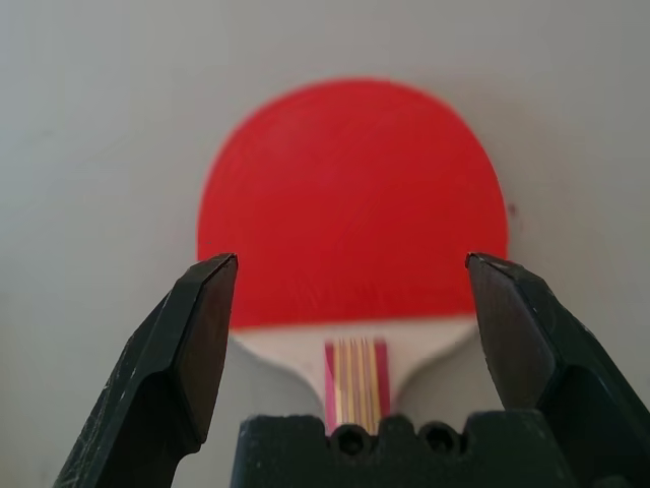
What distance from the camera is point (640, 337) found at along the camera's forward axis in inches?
6.21

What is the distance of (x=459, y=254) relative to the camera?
0.174 metres

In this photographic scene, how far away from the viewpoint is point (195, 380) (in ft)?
0.276

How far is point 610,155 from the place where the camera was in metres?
0.197

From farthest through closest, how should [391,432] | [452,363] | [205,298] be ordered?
1. [452,363]
2. [205,298]
3. [391,432]

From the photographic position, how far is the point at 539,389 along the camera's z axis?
80 mm

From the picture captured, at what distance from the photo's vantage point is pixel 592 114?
209 mm

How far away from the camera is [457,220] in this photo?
180 mm

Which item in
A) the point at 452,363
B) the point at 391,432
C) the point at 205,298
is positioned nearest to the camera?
the point at 391,432

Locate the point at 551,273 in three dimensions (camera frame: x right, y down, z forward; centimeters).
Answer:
(10.3, 1.3, 17.5)

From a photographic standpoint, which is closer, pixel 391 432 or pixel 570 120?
pixel 391 432

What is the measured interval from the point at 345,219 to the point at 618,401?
13.3 centimetres

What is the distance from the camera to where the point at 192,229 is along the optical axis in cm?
22.3

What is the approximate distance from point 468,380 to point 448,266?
0.154 ft

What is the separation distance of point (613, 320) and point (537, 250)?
1.58 inches

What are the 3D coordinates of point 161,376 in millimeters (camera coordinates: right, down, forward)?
(-29, 25, 73)

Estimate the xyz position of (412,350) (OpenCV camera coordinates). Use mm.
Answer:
(37, 42, 159)

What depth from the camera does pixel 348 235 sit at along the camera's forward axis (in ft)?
0.607

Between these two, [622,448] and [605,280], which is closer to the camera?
[622,448]

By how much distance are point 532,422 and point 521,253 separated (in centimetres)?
13.6

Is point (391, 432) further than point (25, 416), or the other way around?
point (25, 416)

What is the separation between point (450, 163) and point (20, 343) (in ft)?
0.784

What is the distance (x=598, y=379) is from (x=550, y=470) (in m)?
0.025
